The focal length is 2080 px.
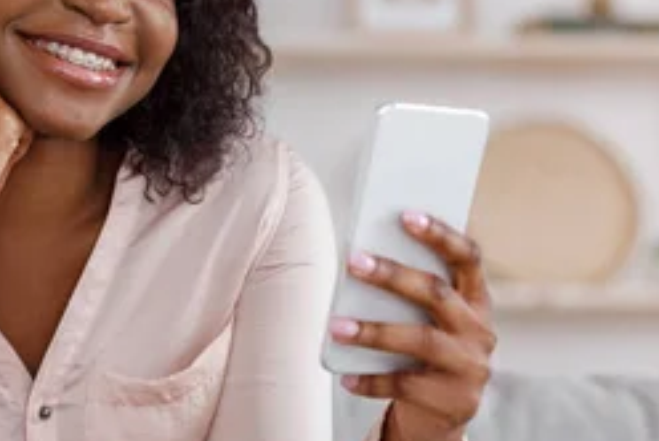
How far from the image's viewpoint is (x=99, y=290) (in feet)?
5.14

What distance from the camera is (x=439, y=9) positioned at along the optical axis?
12.7 ft

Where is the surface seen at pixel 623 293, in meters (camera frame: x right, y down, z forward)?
(0.52, 0.13, 3.68)

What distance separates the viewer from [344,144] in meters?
3.90

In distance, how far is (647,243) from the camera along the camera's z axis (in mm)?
3938

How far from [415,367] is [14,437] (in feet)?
1.24

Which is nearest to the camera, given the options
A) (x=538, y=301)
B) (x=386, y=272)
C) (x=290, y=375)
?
(x=386, y=272)

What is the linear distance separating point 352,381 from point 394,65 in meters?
2.67

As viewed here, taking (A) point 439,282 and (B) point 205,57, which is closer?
(A) point 439,282

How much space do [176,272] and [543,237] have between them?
2.32 m

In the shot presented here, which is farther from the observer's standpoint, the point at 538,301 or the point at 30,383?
the point at 538,301

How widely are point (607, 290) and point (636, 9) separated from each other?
2.05ft

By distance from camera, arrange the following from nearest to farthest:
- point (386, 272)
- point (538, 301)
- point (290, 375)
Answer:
point (386, 272) < point (290, 375) < point (538, 301)

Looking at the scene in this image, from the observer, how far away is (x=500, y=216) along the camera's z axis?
384 cm

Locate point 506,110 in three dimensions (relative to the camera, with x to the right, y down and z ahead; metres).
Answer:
(0.33, -0.21, 3.93)

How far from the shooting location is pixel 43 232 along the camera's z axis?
5.26 feet

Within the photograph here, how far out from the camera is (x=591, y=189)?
3884 mm

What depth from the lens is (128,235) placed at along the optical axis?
1590mm

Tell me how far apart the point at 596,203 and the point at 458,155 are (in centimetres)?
266

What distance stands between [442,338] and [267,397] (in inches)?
10.8

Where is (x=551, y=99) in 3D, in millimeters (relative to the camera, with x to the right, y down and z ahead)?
(420, -229, 3942)

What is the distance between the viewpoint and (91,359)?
1.54 metres
